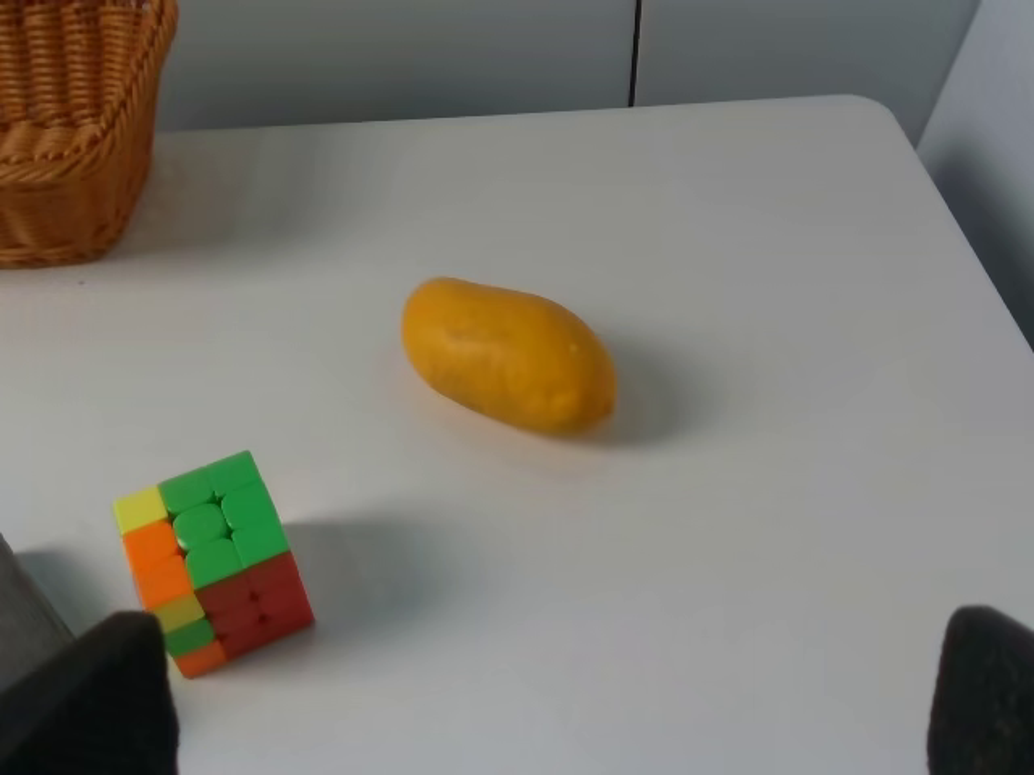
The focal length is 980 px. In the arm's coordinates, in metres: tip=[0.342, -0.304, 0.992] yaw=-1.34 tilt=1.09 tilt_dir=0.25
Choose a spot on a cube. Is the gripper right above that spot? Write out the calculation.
Cube: pixel (223, 557)
Spot straight below the gripper: below the picture
Error right in the picture ≈ -0.108 m
Error up in the picture ≈ 0.128 m
Picture right, in the arm's axes = (cos(yaw), sin(yaw)) = (cos(-1.34), sin(-1.34)) = (0.229, -0.973)
Picture up, in the arm's axes = (-sin(yaw), cos(yaw)) = (0.973, 0.229)
Move = error right × picture right + error up × picture up = -0.108 × (0.229, -0.973) + 0.128 × (0.973, 0.229) = (0.100, 0.134) m
New position = tip + move = (0.342, -0.304) + (0.100, 0.134) = (0.442, -0.170) m
Distance to move = √(0.100² + 0.134²) = 0.167 m
Lined up (within 0.02 m)? 0.167 ≥ 0.02, so no
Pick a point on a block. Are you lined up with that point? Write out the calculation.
Block: pixel (21, 601)
Spot straight below the gripper: below the picture
Error right in the picture ≈ -0.194 m
Error up in the picture ≈ 0.132 m
Picture right, in the arm's axes = (cos(yaw), sin(yaw)) = (cos(-1.34), sin(-1.34)) = (0.229, -0.973)
Picture up, in the arm's axes = (-sin(yaw), cos(yaw)) = (0.973, 0.229)
Move = error right × picture right + error up × picture up = -0.194 × (0.229, -0.973) + 0.132 × (0.973, 0.229) = (0.084, 0.219) m
New position = tip + move = (0.342, -0.304) + (0.084, 0.219) = (0.426, -0.085) m
Distance to move = √(0.084² + 0.219²) = 0.235 m
Lined up (within 0.02 m)? 0.235 ≥ 0.02, so no
